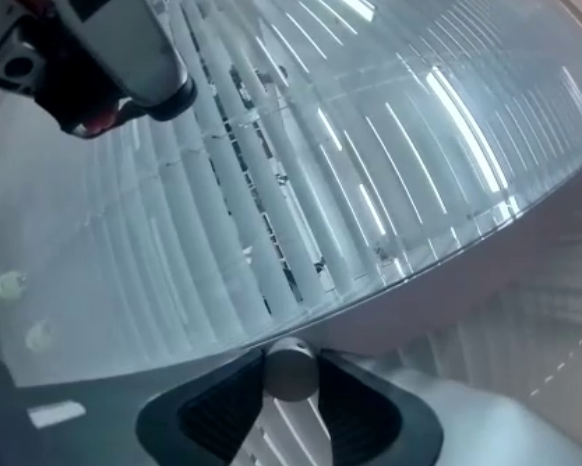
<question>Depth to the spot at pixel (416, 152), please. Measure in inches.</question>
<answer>About 5.6 inches.</answer>
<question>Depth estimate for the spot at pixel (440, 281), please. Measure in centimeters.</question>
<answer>About 10.2 centimeters.</answer>
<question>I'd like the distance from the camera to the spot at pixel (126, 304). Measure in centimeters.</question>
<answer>About 15.0 centimeters.</answer>
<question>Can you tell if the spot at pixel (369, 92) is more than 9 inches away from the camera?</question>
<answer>No.</answer>
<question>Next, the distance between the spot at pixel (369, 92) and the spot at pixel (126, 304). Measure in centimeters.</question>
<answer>About 27.4 centimeters.</answer>
